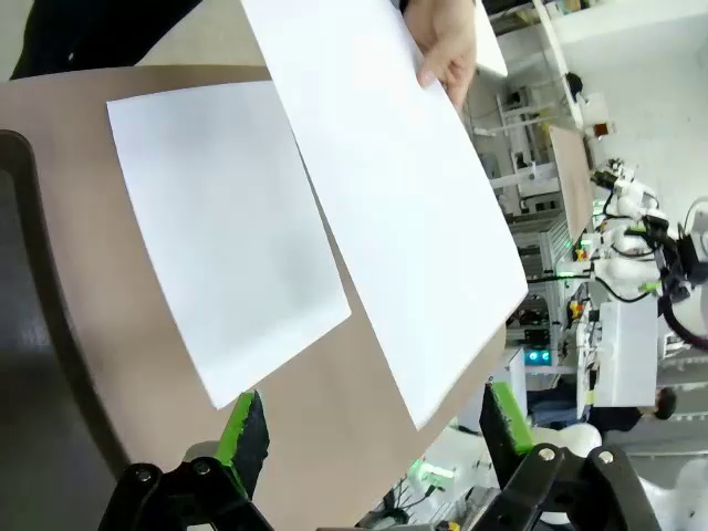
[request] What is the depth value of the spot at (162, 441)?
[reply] About 0.304 m.
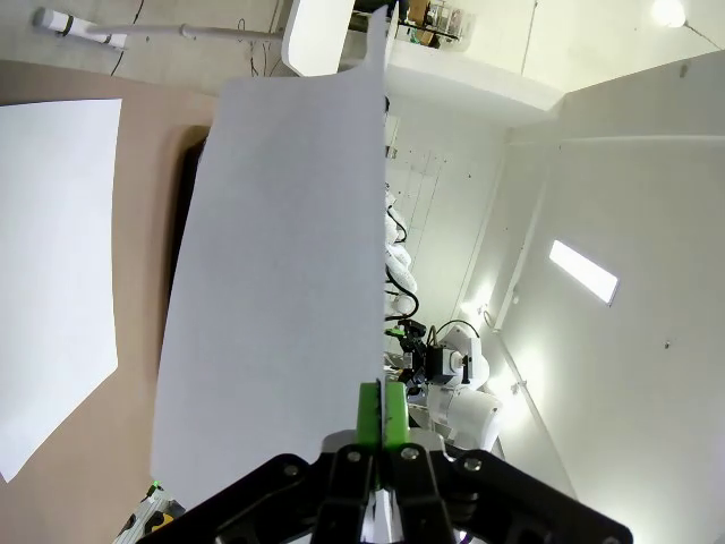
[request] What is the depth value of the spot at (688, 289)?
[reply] About 1.533 m.
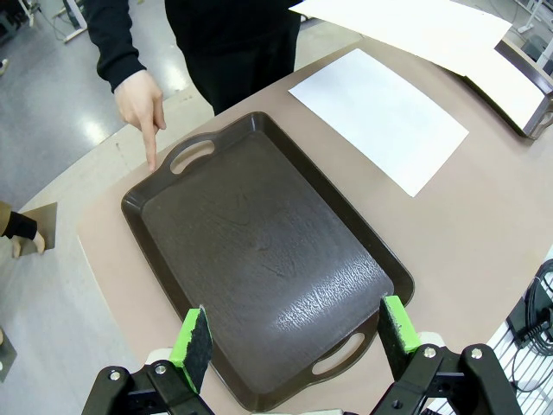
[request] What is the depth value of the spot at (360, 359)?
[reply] About 0.389 m.
